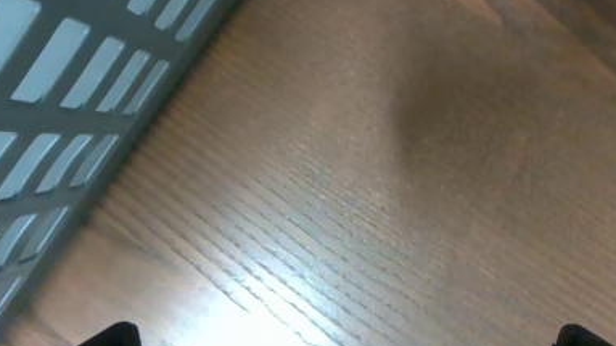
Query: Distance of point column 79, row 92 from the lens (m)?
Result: 0.171
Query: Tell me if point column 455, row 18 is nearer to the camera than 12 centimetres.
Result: No.
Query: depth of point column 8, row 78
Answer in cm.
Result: 13.5
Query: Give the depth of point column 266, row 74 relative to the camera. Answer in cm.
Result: 26.1
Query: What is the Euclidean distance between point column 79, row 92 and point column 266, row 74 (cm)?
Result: 10.7
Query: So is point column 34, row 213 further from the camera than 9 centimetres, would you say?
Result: Yes.
